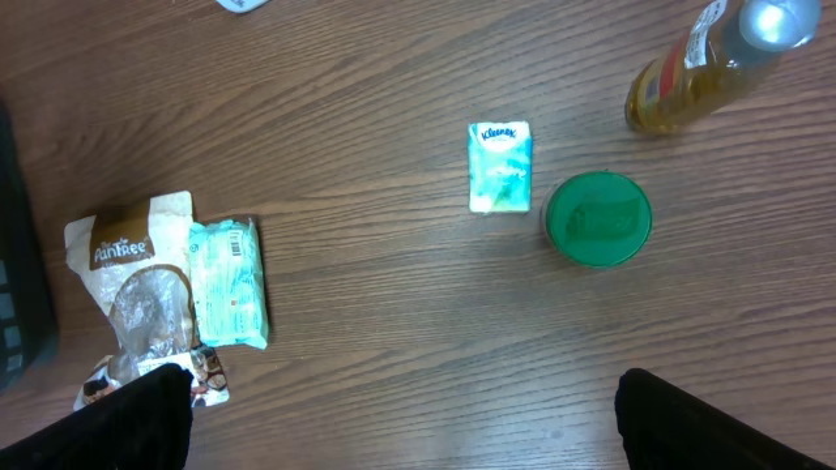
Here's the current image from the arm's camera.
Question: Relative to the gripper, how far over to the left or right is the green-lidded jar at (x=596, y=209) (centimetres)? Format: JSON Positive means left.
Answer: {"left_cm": -12}

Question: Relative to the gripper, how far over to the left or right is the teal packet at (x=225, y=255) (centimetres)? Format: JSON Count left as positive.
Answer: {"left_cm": 19}

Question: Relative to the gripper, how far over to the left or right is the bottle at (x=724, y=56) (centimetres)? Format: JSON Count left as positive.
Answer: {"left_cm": -16}

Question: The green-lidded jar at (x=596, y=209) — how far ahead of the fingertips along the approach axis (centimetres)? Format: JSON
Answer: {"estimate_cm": 19}

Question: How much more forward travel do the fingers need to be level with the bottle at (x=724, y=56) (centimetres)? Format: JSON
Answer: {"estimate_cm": 16}

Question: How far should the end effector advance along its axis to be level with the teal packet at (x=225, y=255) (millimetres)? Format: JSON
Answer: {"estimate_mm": 298}

